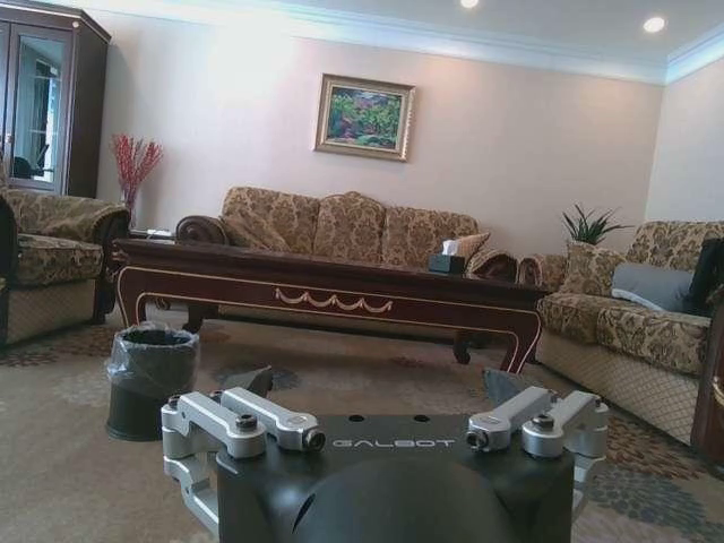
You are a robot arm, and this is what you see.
the spot at pixel (x=105, y=45) camera range - 12 feet
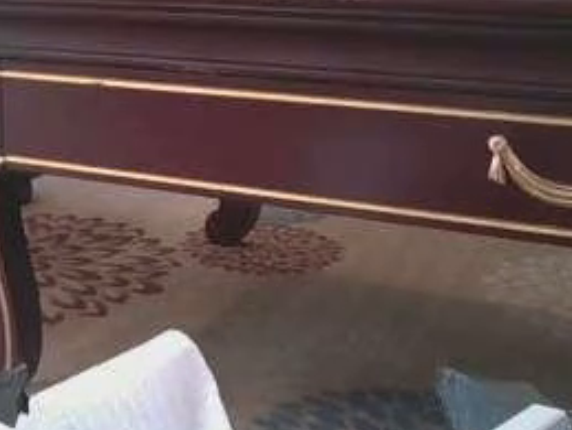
the spot at pixel (x=387, y=345) camera range - 4 feet
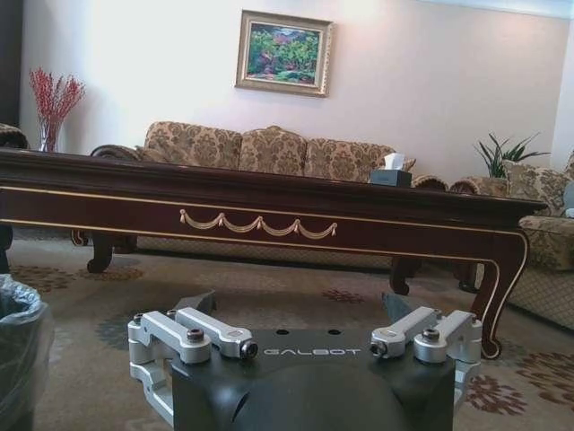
the spot at pixel (x=496, y=146) camera range - 10 feet
